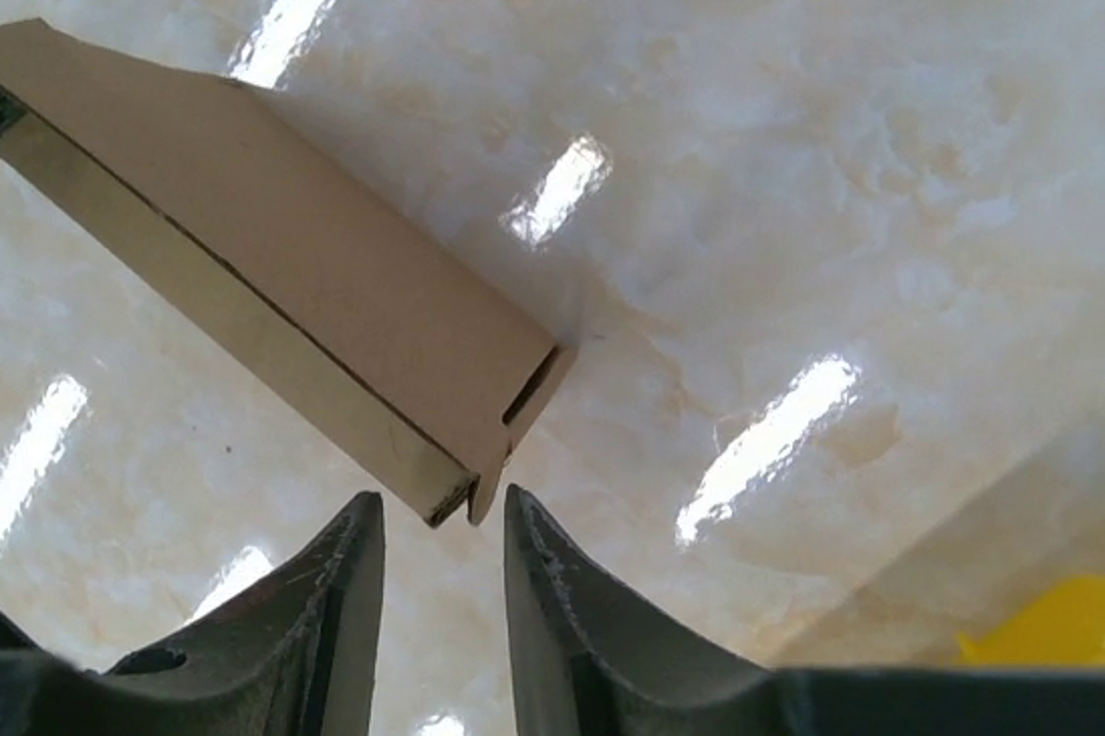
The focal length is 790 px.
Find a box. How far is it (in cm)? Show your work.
Location: (380, 337)
Opposite edges: (9, 25), (513, 447)
Size in pixels = √((513 − 9)² + (447 − 25)²) = 657 px
Physical size ≈ 13.2 cm
Depth = focal length × physical size ÷ size in pixels = 790 × 13.2 ÷ 657 = 15.9 cm
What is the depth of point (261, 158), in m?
0.196
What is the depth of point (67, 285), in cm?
27.2
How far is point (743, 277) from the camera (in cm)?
21.7
